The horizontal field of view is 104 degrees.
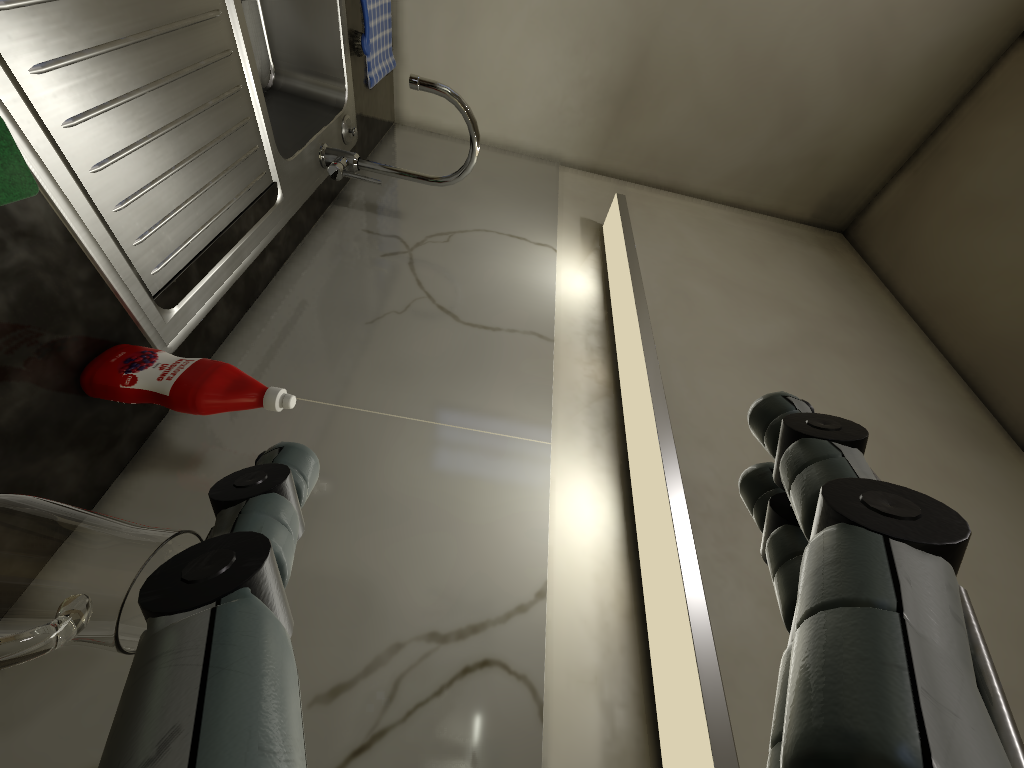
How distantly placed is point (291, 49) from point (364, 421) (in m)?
0.929

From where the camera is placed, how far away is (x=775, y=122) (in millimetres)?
1325

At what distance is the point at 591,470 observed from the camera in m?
0.700

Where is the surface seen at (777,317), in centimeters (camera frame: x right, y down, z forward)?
(73.6, -18.4, 111.8)

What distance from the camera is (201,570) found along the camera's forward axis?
7.2 cm

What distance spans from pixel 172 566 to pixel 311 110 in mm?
1194

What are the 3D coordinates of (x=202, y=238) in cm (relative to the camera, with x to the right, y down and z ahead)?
(-47.7, -22.4, 62.2)

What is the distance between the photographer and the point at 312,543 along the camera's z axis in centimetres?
53.9

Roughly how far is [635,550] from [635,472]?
0.412 feet

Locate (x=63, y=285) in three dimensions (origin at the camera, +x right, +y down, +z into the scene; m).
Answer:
(-0.478, -0.105, 0.430)

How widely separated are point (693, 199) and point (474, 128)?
101.5 centimetres

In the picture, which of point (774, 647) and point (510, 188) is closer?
point (774, 647)

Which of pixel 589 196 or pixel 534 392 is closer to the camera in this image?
pixel 534 392

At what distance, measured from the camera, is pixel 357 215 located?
102.9 centimetres

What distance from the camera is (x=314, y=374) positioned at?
27.79 inches

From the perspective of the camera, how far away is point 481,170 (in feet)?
4.323

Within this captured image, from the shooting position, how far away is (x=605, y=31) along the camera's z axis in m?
1.190

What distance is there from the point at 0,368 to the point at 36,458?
10.9 centimetres

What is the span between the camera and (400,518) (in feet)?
1.906

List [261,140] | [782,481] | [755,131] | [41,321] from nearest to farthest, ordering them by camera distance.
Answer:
[782,481] < [41,321] < [261,140] < [755,131]

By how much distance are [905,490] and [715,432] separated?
82.1 cm

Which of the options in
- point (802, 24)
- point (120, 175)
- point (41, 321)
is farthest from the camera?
point (802, 24)

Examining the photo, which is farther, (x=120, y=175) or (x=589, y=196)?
(x=589, y=196)
